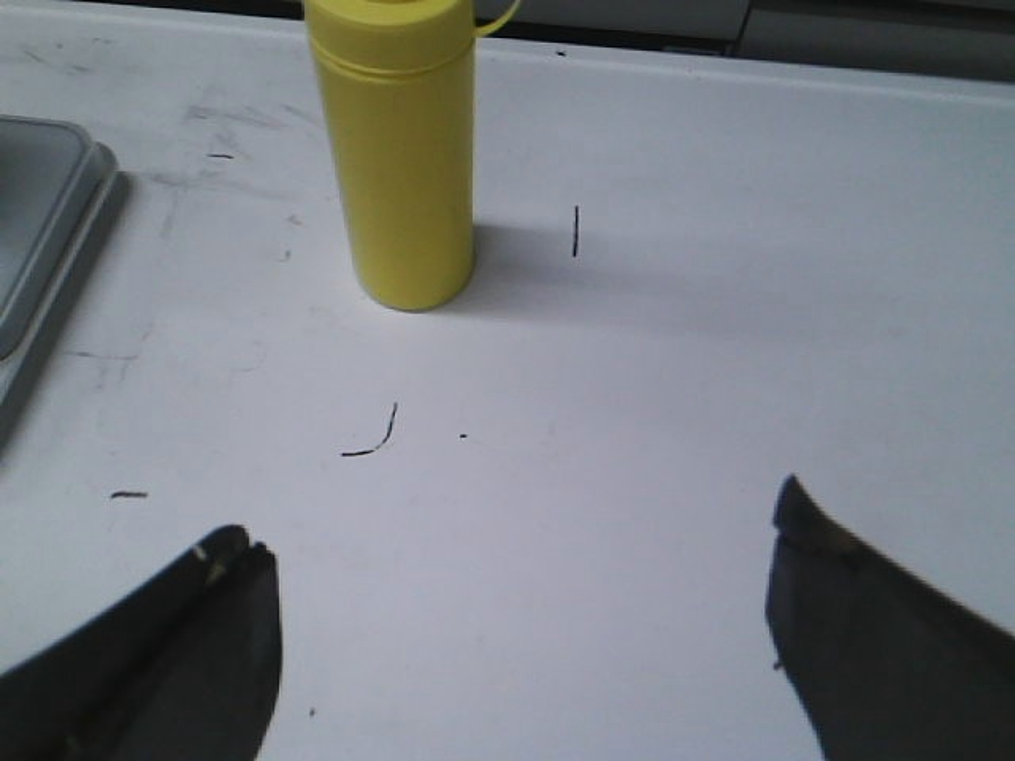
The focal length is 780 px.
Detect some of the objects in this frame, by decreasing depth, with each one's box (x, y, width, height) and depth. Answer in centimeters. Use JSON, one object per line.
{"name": "gray metal tray", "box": [0, 116, 122, 330], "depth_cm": 38.8}
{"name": "yellow bottle", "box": [304, 0, 216, 311], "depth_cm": 27.9}

